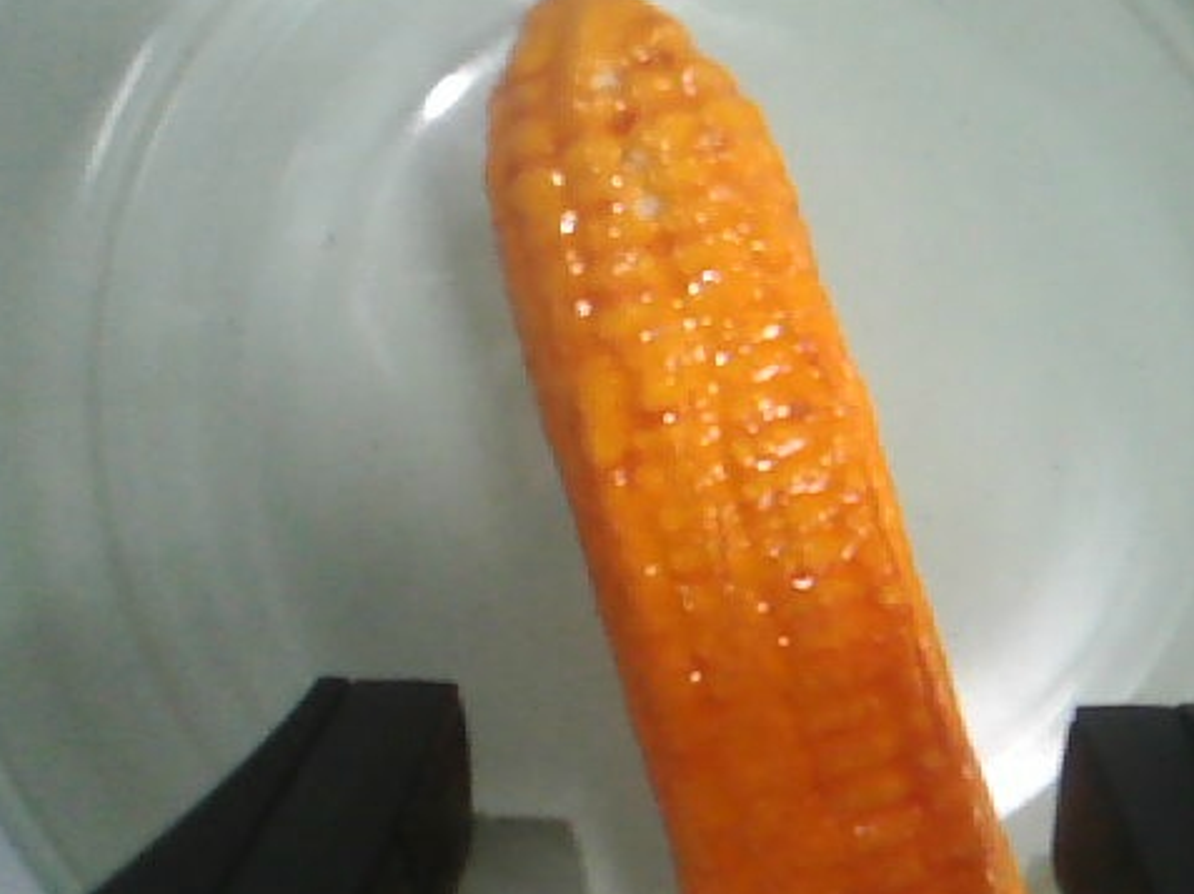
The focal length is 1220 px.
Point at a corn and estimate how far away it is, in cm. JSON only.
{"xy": [742, 572], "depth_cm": 12.5}
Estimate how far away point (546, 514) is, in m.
0.16
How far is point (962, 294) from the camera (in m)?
0.17
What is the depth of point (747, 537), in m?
0.13
